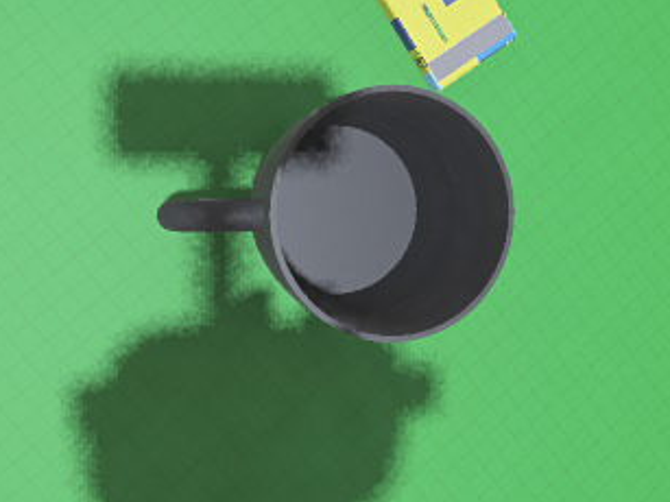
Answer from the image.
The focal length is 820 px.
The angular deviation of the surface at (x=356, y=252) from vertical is 90 deg.
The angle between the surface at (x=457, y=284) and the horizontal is 88 deg.
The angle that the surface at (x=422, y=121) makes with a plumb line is 3 deg.
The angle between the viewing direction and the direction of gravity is 16 deg.
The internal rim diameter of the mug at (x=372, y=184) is 74 mm.
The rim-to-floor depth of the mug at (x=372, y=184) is 66 mm.
